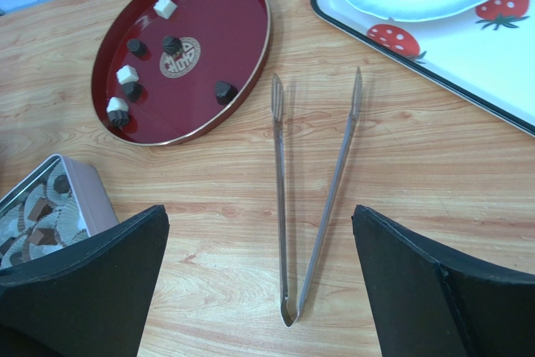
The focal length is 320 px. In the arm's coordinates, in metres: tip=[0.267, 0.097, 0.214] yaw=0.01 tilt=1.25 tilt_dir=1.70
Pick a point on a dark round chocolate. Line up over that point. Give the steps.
Dark round chocolate: at (173, 46)
Where the gripper would land: (328, 256)
Gap right in the picture ≈ -0.203 m
Gap up in the picture ≈ 0.311 m
Picture right, in the arm's axes = (cos(yaw), sin(yaw)) = (cos(0.01), sin(0.01)) = (1.000, 0.010)
Picture up, in the arm's axes = (-sin(yaw), cos(yaw)) = (-0.010, 1.000)
Move = gap right × picture right + gap up × picture up = -0.203 × (1.000, 0.010) + 0.311 × (-0.010, 1.000) = (-0.206, 0.309) m
Goal = tip + move = (0.267, 0.097) + (-0.206, 0.309) = (0.061, 0.406) m
Distance to move = √((-0.206)² + 0.309²) = 0.371 m
Already lined up (within 0.02 m)? 0.371 ≥ 0.02, so no
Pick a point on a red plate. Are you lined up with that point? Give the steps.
Red plate: at (221, 28)
Where the gripper would land: (328, 256)
Gap right in the picture ≈ -0.129 m
Gap up in the picture ≈ 0.329 m
Picture right, in the arm's axes = (cos(yaw), sin(yaw)) = (cos(0.01), sin(0.01)) = (1.000, 0.010)
Picture up, in the arm's axes = (-sin(yaw), cos(yaw)) = (-0.010, 1.000)
Move = gap right × picture right + gap up × picture up = -0.129 × (1.000, 0.010) + 0.329 × (-0.010, 1.000) = (-0.132, 0.328) m
Goal = tip + move = (0.267, 0.097) + (-0.132, 0.328) = (0.135, 0.425) m
Distance to move = √((-0.132)² + 0.328²) = 0.354 m
Lined up (within 0.02 m)? 0.354 ≥ 0.02, so no
